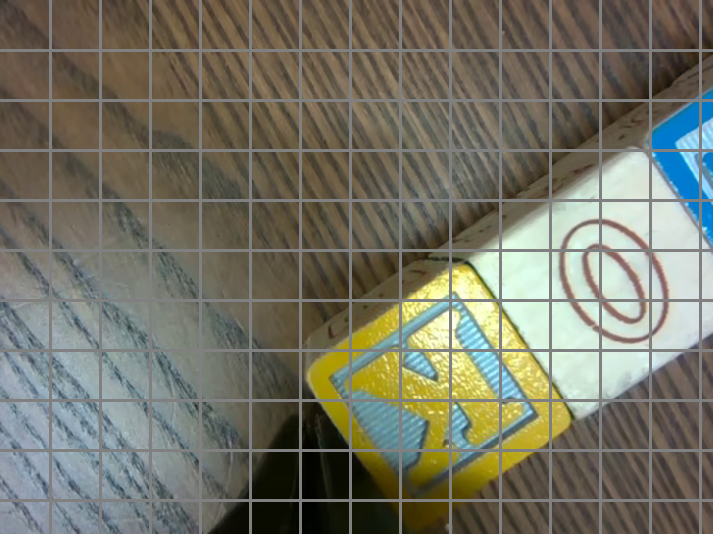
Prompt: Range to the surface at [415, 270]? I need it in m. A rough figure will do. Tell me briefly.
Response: In camera coordinates, the surface at [415, 270] has a depth of 0.09 meters.

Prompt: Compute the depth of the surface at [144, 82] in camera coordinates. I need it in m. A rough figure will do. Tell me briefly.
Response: The surface at [144, 82] sits 0.10 meters from the camera.

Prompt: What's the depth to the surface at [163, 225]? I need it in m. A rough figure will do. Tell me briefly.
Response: Looking through the camera, the surface at [163, 225] is about 0.10 meters away.

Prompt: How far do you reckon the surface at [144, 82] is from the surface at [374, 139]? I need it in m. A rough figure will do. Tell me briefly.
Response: Between the surface at [144, 82] and the surface at [374, 139], the distance is 0.05 meters.

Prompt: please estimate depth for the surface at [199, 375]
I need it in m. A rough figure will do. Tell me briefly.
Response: Measured from the camera, the surface at [199, 375] is 0.10 meters away.

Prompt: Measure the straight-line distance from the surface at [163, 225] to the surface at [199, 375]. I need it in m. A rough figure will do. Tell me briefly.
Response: From the surface at [163, 225] to the surface at [199, 375] it is 0.03 meters.

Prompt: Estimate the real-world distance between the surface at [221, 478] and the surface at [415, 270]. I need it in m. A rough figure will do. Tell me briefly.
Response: The 3D distance between the surface at [221, 478] and the surface at [415, 270] comes to 0.06 meters.

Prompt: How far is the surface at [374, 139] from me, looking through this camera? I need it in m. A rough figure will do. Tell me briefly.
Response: In this image, the depth of the surface at [374, 139] is roughly 0.10 meters.

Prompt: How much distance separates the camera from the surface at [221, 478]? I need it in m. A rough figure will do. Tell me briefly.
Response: From the viewpoint of this photo, the surface at [221, 478] is 0.10 meters away.

